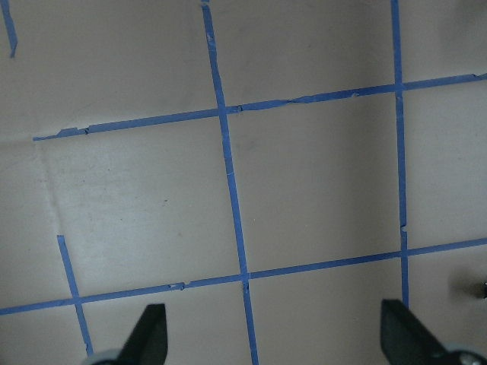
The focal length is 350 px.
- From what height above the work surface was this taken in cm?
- It's 47.4 centimeters up.
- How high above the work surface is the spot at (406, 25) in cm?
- It's 0.0 centimeters up.
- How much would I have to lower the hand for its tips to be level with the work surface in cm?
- The drop is 33.2 centimeters.
